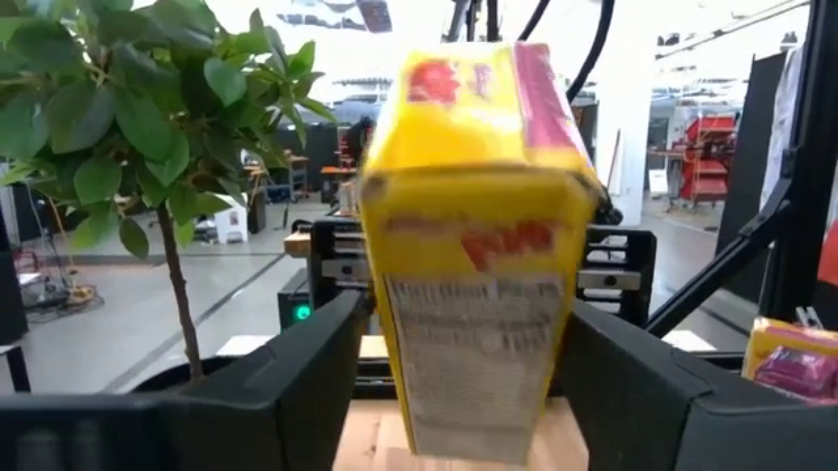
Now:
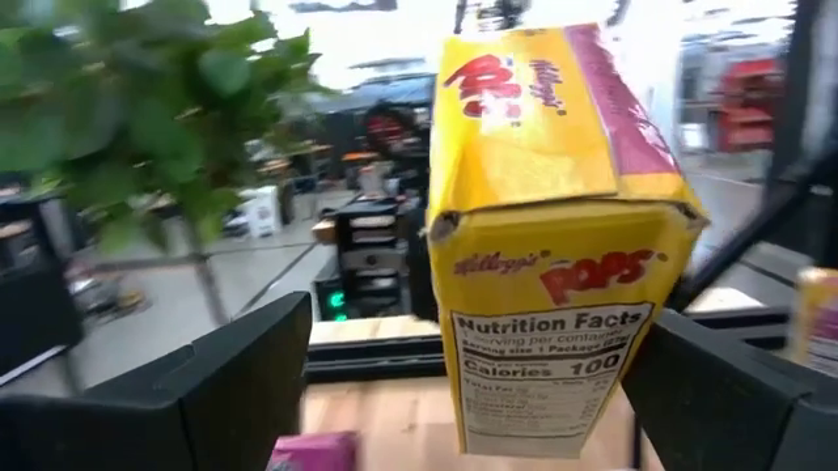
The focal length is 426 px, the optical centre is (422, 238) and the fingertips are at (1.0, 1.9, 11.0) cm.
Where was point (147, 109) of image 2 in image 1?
[139, 109]
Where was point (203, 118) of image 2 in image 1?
[193, 123]
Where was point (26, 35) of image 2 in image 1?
[26, 25]
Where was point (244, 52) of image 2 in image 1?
[244, 63]
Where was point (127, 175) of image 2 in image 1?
[110, 174]
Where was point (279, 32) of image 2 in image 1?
[285, 47]
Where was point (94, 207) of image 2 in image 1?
[69, 201]
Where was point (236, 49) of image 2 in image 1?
[236, 58]
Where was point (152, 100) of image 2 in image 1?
[146, 100]
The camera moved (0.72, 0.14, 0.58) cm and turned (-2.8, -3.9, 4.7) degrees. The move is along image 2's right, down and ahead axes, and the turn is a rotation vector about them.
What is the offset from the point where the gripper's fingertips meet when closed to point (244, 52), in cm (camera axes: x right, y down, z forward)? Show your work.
In image 1: (244, 63)
Lens distortion: small
With the camera's turn undone = (244, 63) rotated by (2.8, 3.9, -4.7) degrees = (260, 57)
Disparity in x = 260 - 244 = 16 px
Pixels from centre = 260 - 422 = -162 px
Depth = (focal length * move right - pixels from centre * move ahead) / disparity = (426 * 0.72 - (-162) * 0.58) / 16 = (306.72 - (-93.96)) / 16 = 400.68 / 16 = 25.0 cm
Right of the camera ≈ -10.6 cm
Down from the camera ≈ -11.1 cm
Offset = (right, down, depth) - fingertips = (-10.6, -11.1, 25.0) - (1.0, 1.9, 11.0) = (-11.6, -13.0, 14.0) cm
Between the fingers? no
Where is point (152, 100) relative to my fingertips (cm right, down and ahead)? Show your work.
In image 1: (146, 100)
Lens distortion: small
With the camera's turn undone = (146, 100) rotated by (2.8, 3.9, -4.7) degrees = (171, 104)
Disparity in x = 171 - 152 = 19 px
Pixels from centre = 171 - 422 = -251 px
Depth = (focal length * move right - pixels from centre * move ahead) / disparity = (426 * 0.72 - (-251) * 0.58) / 19 = (306.72 - (-145.58)) / 19 = 452.3 / 19 = 23.8 cm
Right of the camera ≈ -15.3 cm
Down from the camera ≈ -7.9 cm
Offset = (right, down, depth) - fingertips = (-15.3, -7.9, 23.8) - (1.0, 1.9, 11.0) = (-16.3, -9.8, 12.8) cm
Between the fingers? no
